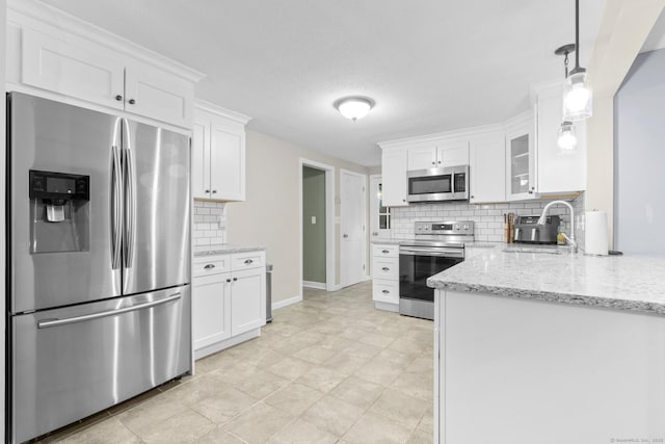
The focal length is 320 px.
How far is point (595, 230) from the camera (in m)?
1.99
